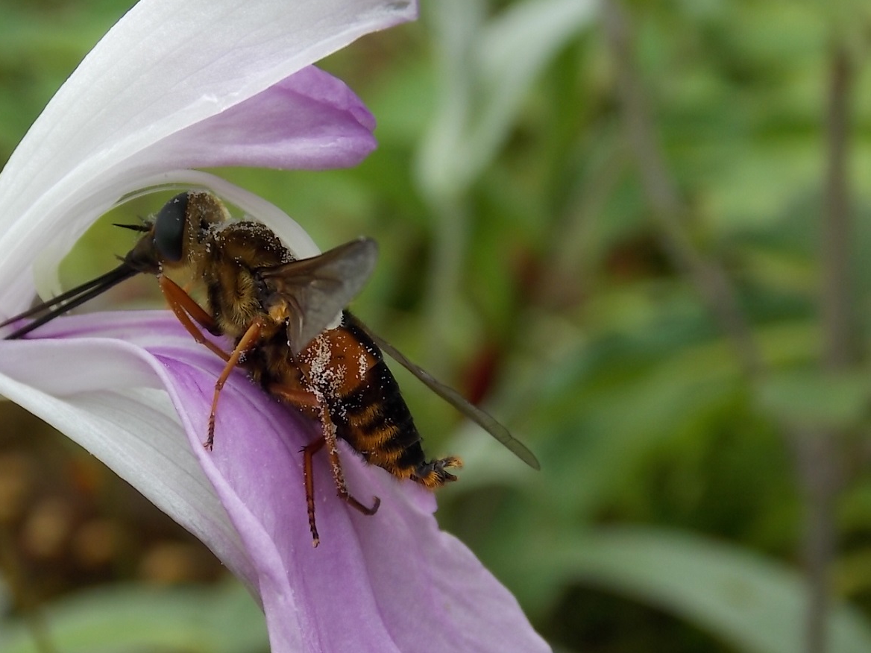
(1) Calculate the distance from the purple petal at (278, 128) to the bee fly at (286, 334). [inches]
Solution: 0.4
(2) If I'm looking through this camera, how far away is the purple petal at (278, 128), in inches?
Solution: 3.6
